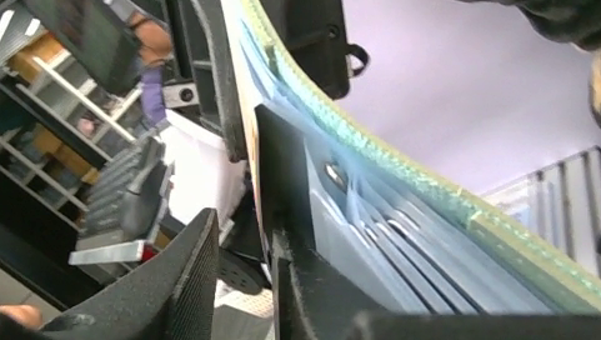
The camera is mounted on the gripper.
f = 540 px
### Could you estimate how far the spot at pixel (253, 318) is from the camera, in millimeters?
2970 mm

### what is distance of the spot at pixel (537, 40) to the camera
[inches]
24.0 in

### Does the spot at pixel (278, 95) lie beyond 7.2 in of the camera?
no

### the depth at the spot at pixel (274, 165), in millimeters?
121 mm

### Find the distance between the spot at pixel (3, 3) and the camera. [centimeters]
417.2 cm

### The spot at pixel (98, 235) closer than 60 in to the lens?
yes

